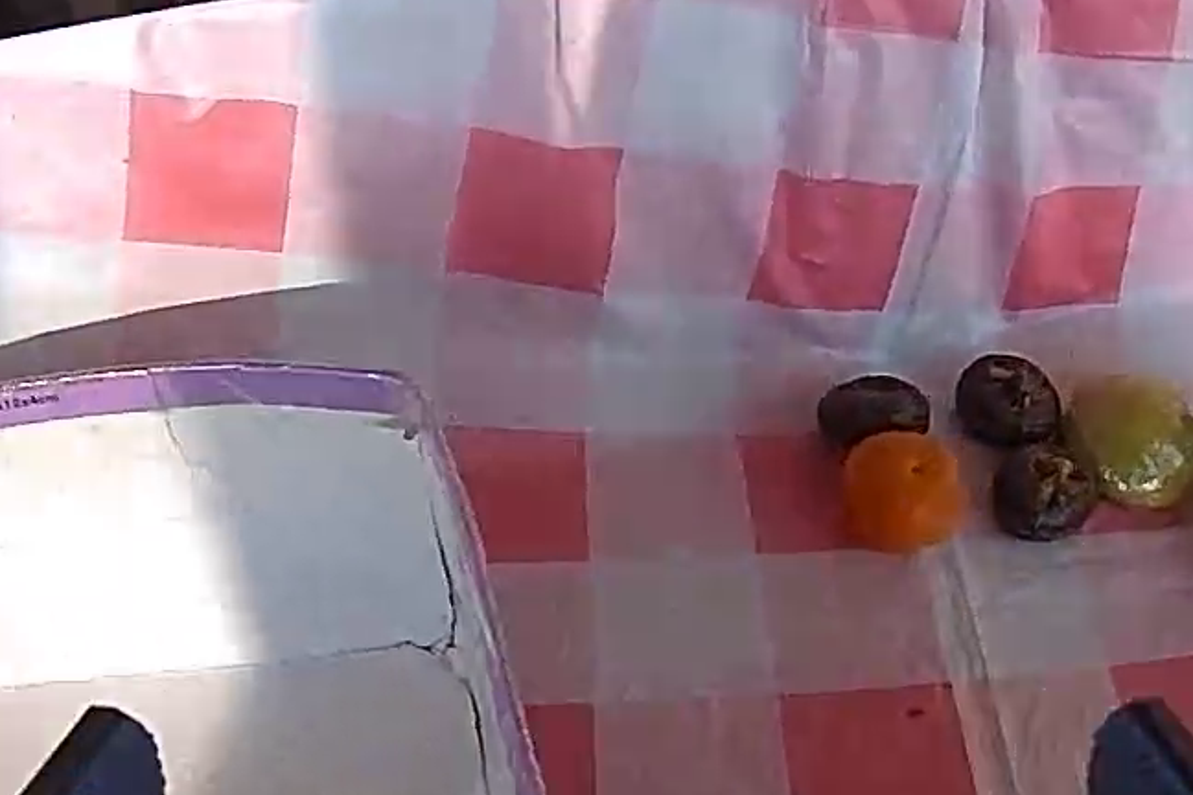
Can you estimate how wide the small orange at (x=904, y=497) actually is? 4.1 centimetres
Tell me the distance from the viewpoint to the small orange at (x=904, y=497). 36.3 centimetres
